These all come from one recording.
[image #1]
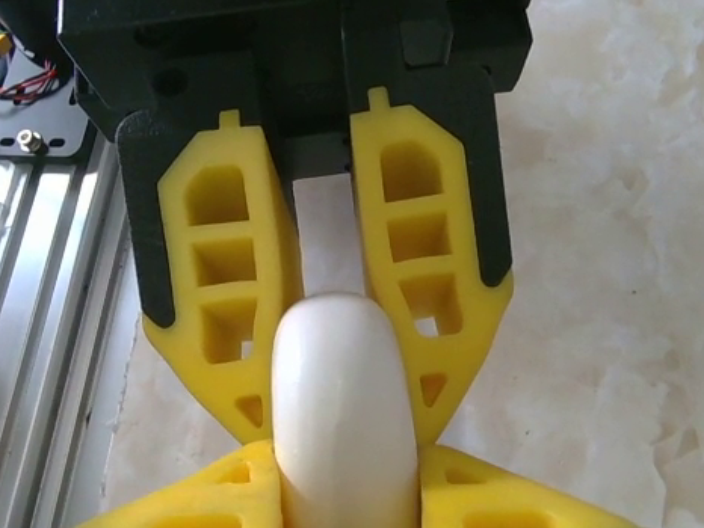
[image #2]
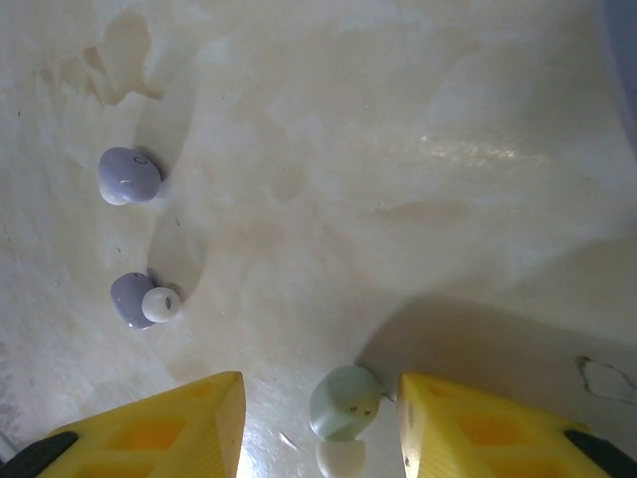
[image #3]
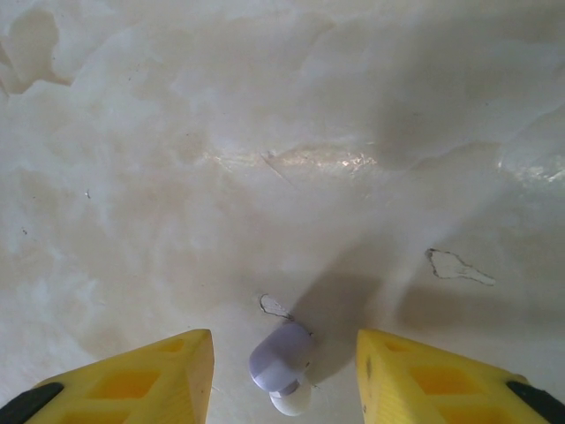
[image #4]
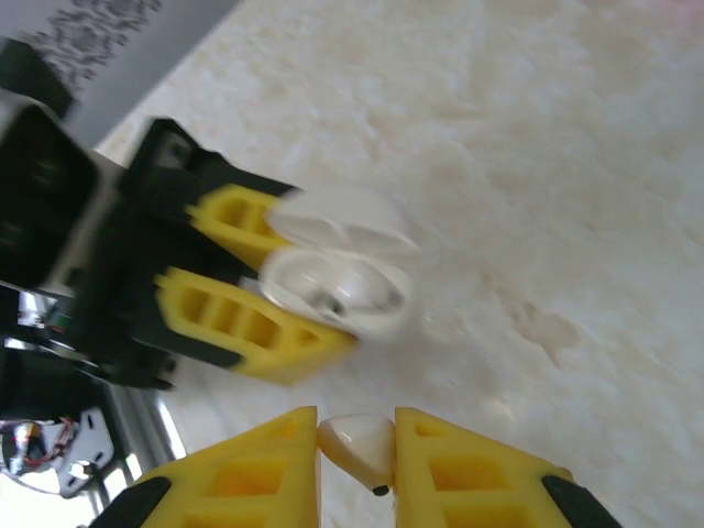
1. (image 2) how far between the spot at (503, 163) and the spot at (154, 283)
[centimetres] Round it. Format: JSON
{"result_cm": 13}
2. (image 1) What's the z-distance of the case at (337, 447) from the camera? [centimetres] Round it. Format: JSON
{"result_cm": 8}
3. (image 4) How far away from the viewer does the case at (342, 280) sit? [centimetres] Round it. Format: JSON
{"result_cm": 12}
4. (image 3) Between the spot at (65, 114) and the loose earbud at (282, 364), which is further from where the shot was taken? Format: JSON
{"result": "spot at (65, 114)"}
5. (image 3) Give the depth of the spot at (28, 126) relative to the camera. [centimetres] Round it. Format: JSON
{"result_cm": 13}
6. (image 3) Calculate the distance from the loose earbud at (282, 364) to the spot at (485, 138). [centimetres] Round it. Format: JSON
{"result_cm": 8}
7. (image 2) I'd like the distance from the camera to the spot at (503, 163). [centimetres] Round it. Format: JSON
{"result_cm": 7}
